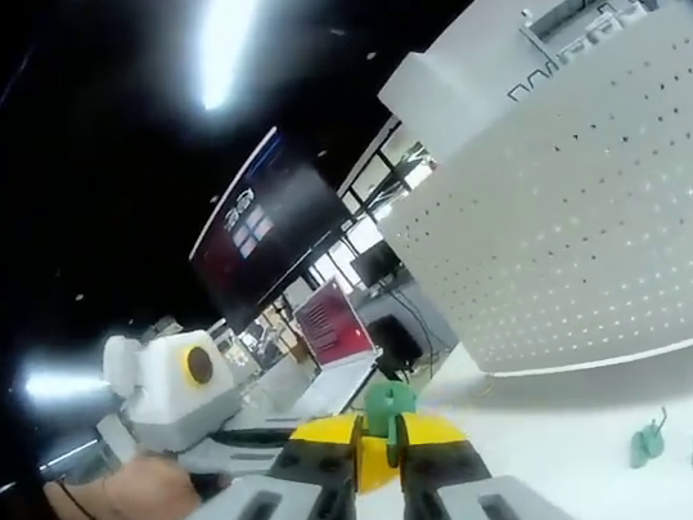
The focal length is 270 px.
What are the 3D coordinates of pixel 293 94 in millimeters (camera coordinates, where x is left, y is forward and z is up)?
(532, 2207, 1569)

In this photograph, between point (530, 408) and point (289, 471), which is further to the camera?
point (530, 408)

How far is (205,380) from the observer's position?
0.138 metres

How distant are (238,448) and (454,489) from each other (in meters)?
0.118

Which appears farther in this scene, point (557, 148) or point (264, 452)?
point (557, 148)

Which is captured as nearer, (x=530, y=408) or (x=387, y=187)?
(x=530, y=408)

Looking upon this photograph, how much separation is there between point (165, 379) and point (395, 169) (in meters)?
4.281

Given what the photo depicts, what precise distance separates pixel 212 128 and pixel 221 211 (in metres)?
1.747

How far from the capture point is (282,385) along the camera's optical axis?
13.126ft

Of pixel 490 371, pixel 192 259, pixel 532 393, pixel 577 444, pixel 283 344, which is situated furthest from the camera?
pixel 283 344

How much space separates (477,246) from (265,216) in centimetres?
56.6

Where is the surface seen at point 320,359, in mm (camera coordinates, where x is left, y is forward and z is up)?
(98, 942, -360)

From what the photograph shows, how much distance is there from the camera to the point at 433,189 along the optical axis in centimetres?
35.2

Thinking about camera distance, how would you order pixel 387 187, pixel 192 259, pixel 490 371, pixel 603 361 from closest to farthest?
pixel 603 361
pixel 490 371
pixel 192 259
pixel 387 187

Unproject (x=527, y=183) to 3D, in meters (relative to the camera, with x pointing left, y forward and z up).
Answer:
(-0.199, 0.248, 0.092)

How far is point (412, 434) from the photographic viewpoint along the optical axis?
0.091 metres

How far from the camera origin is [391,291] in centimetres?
267.9

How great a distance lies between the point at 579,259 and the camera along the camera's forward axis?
23.3cm

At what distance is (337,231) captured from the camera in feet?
2.134

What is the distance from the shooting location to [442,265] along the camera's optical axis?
410mm

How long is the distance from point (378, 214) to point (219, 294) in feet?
13.794

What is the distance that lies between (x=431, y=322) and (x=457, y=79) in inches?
99.14

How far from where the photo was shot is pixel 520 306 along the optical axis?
0.331 m
